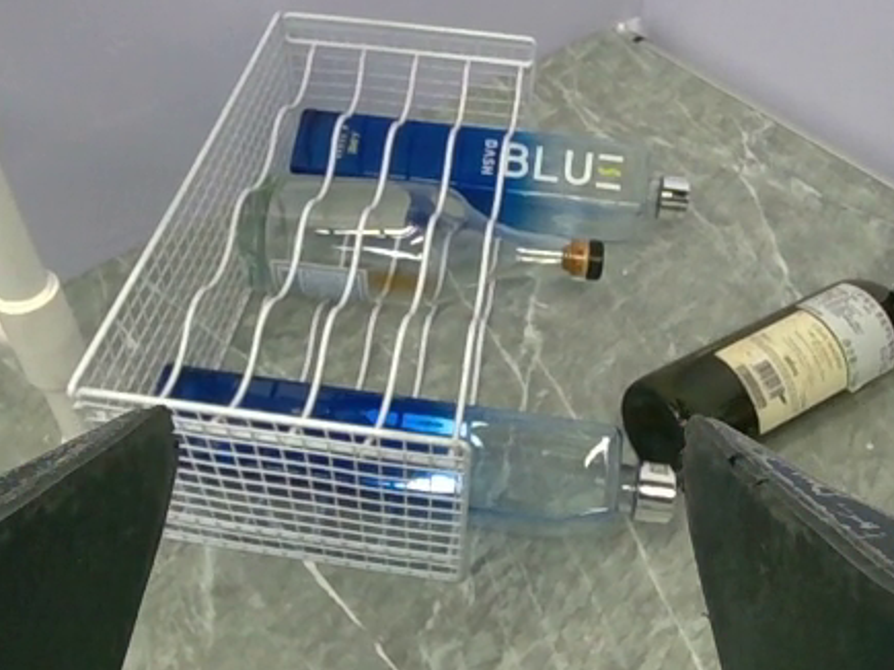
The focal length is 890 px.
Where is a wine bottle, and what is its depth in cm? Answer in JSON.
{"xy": [806, 356], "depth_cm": 55.9}
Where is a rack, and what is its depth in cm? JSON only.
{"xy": [280, 494], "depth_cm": 48.4}
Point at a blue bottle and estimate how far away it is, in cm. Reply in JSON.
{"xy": [588, 192], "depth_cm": 67.4}
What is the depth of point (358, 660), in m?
0.499
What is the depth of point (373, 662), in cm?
49.8
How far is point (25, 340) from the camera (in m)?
0.450
